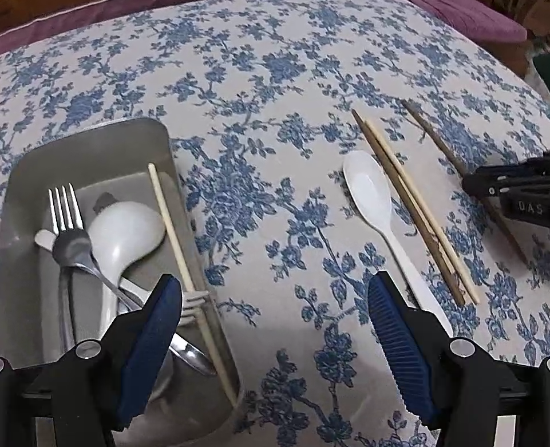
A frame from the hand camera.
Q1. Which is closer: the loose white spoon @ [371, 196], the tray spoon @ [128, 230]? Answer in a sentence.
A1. The tray spoon sits closer.

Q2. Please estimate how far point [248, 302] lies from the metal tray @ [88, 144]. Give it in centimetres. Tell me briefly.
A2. roughly 16.1 cm

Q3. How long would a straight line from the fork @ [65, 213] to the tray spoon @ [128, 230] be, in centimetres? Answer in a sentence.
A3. It comes to 6.5 cm.

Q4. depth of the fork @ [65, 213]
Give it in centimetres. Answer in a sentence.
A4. That's 22.9 cm.

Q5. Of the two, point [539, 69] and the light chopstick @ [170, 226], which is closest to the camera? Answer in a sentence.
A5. The nearer one is point [539, 69].

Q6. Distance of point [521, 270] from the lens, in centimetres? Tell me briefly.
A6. 22.3 cm from the camera.

